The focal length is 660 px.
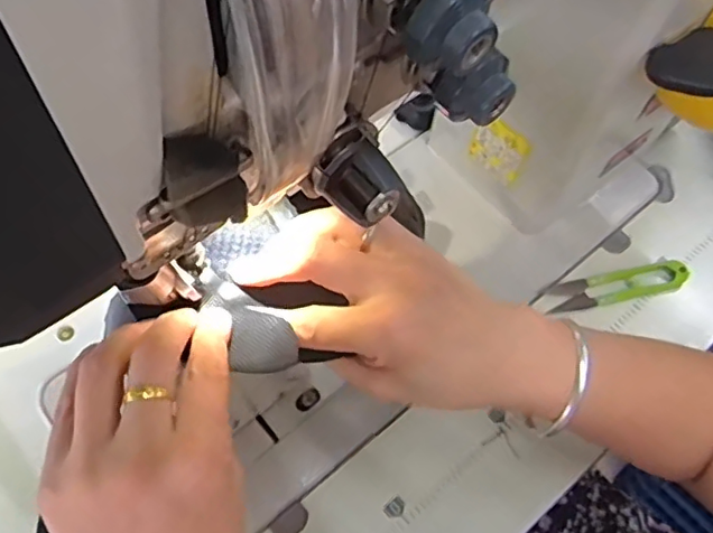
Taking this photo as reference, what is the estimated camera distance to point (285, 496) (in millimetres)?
443

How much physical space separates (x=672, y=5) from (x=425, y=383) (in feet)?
0.819

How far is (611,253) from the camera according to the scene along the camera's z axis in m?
0.552

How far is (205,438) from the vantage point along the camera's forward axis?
23.8 centimetres

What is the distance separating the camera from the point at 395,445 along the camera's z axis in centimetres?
45.6

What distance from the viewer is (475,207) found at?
557mm

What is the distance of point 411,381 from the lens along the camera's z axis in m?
0.293

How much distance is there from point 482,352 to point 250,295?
0.112 metres

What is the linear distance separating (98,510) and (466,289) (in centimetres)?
17.9

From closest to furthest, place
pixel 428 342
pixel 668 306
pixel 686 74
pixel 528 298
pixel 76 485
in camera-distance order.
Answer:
1. pixel 76 485
2. pixel 428 342
3. pixel 686 74
4. pixel 528 298
5. pixel 668 306

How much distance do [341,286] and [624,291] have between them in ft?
1.045

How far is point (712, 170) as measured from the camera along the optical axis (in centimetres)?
58.0

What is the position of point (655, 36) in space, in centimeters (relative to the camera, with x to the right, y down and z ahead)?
(16.8, -12.9, 36.9)

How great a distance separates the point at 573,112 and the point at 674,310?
25.7 centimetres

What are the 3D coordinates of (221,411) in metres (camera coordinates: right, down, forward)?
(-0.052, 0.056, 0.252)

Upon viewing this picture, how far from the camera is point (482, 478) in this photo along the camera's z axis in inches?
17.59

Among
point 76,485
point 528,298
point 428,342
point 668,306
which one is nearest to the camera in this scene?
point 76,485

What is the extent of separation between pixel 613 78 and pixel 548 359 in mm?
182

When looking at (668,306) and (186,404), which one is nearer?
(186,404)

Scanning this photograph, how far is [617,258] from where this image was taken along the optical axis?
54.9cm

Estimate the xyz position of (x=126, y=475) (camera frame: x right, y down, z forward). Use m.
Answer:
(-0.079, 0.071, 0.224)

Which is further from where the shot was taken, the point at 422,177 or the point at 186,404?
the point at 422,177

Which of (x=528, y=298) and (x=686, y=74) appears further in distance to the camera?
(x=528, y=298)
